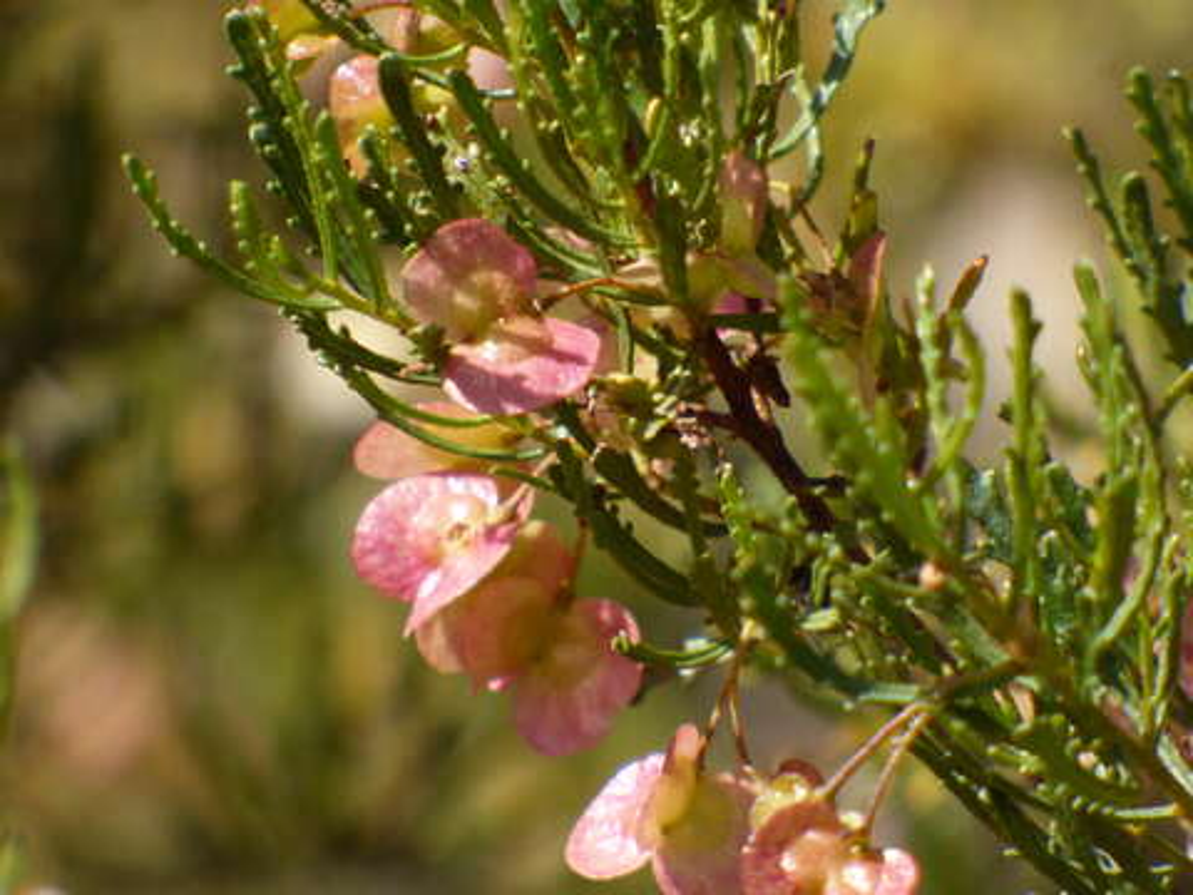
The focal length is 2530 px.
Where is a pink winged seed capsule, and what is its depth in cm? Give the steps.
Pixel: (495, 321)
Endpoints: (431, 237), (557, 399)
Apparent span = sqrt((557 - 431)**2 + (399 - 237)**2) = 205 px
Real span ~ 1.5 cm
Depth = focal length * real span / apparent span = 2530 * 1.5 / 205 = 18.5 cm
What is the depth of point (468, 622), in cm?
19.8
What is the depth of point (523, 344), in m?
0.185
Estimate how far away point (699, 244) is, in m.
0.189
